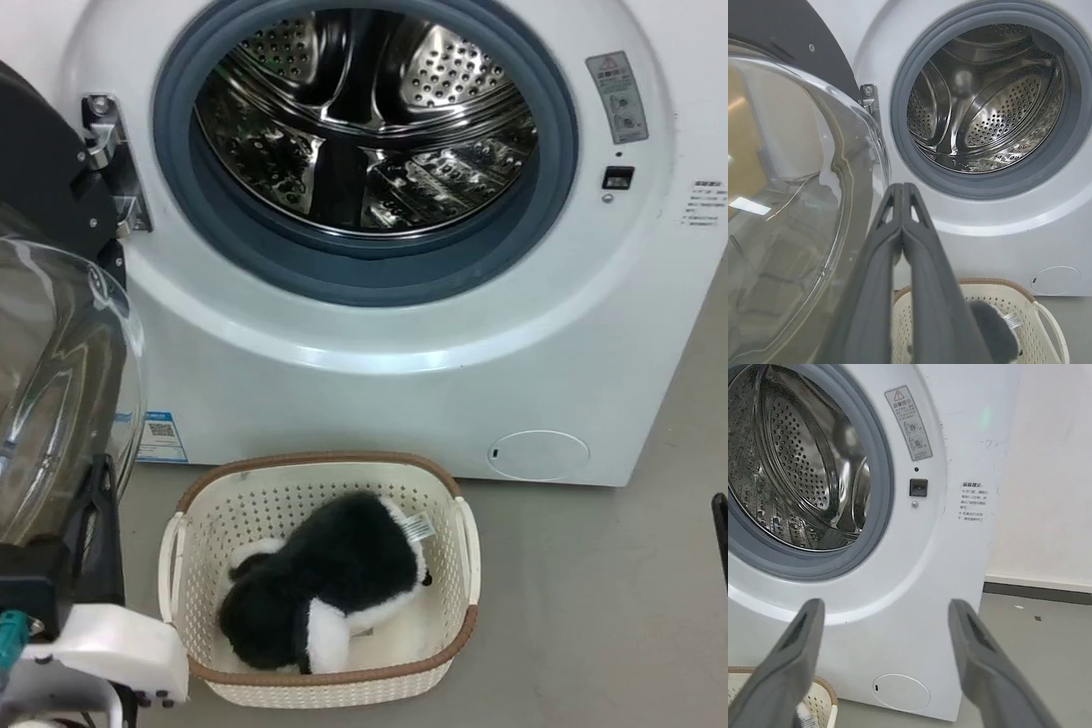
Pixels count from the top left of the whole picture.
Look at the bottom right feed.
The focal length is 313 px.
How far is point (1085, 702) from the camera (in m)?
0.682
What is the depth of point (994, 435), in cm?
32.8
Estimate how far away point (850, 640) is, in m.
0.561
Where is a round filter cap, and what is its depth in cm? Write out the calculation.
Position in the image: (900, 692)
Endpoints: (872, 685), (929, 699)
Size in the image = sqrt((929 - 872)**2 + (699 - 685)**2) = 59 px
Actual size ~ 11.4 cm
Depth = focal length * actual size / size in the image = 313 * 11.4 / 59 = 60.5 cm
